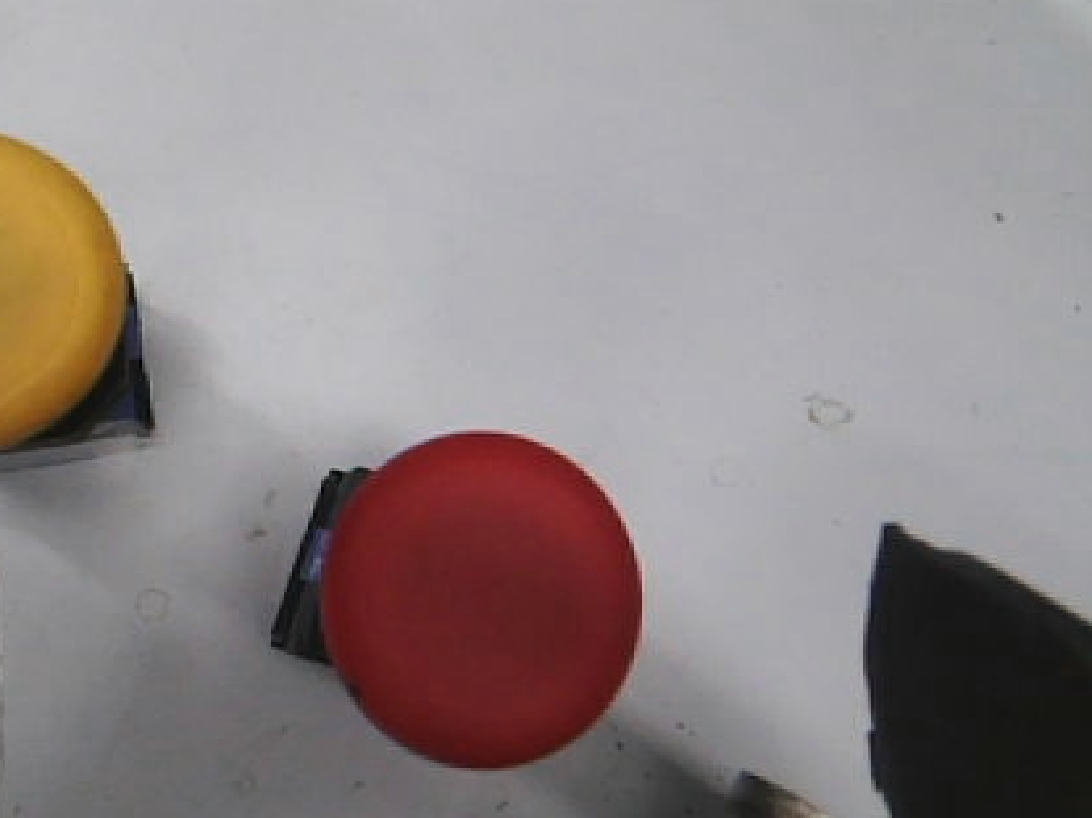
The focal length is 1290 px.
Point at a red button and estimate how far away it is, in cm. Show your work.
Location: (485, 572)
Opposite edges: (481, 435), (481, 766)
Size in pixels = 766 - 435 = 331 px
Physical size ≈ 3.8 cm
Depth = focal length × physical size / size in pixels = 1290 × 3.8 / 331 = 14.8 cm
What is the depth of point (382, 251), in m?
0.234
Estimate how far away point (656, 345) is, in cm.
24.0
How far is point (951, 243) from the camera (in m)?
0.255
